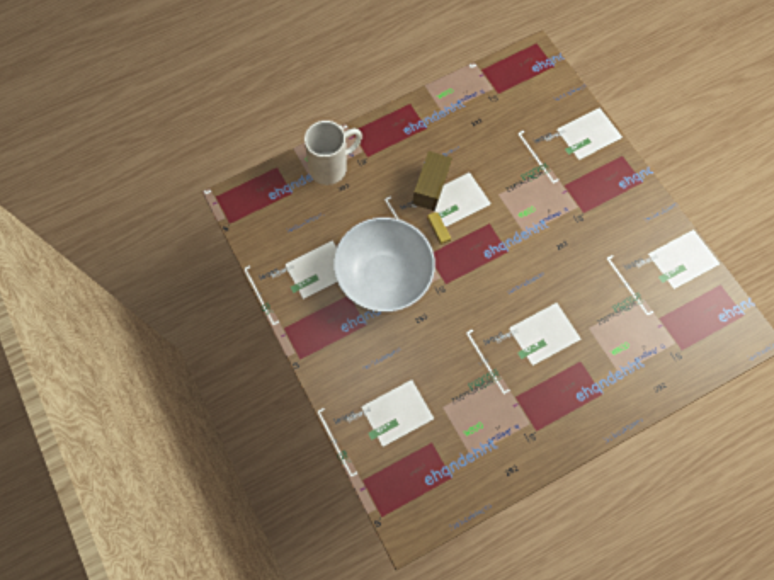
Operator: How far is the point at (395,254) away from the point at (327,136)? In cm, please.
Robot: 25.2 cm
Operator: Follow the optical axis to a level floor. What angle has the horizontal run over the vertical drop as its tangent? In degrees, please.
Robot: 19 degrees
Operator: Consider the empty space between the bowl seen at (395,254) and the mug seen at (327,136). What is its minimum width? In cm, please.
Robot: 11.7 cm
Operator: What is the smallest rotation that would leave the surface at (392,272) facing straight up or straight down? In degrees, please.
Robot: 0 degrees
